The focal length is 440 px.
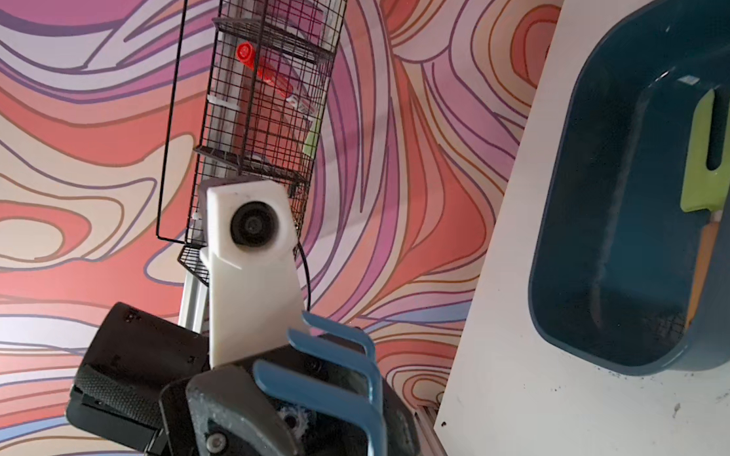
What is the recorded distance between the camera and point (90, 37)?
1.755ft

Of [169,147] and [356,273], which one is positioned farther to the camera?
[356,273]

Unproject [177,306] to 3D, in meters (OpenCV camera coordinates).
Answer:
(-0.248, 0.102, 0.596)

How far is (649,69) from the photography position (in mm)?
376

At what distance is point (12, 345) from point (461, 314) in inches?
23.95

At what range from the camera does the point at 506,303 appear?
53.1cm

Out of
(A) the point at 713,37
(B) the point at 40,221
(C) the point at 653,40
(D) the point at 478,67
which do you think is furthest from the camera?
(D) the point at 478,67

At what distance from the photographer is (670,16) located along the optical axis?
32.8 cm

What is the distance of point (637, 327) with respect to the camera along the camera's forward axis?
34.0cm

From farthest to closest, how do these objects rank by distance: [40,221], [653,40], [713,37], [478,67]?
1. [478,67]
2. [40,221]
3. [653,40]
4. [713,37]

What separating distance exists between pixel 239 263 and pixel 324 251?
428 mm

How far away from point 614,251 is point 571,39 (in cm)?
27.0

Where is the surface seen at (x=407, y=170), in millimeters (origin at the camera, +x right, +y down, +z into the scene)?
(62, -71, 633)

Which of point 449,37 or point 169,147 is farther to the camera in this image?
point 449,37

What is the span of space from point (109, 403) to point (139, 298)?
1.219 feet

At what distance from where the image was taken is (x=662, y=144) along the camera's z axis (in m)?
0.367

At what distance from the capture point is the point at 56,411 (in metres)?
0.592

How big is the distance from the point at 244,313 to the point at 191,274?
1.360ft

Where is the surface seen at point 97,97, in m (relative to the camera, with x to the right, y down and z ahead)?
(-0.305, -0.135, 0.546)

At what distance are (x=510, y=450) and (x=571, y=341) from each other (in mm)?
176

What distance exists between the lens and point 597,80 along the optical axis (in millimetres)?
396

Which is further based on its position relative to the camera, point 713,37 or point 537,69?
point 537,69

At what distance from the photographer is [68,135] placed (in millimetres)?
546
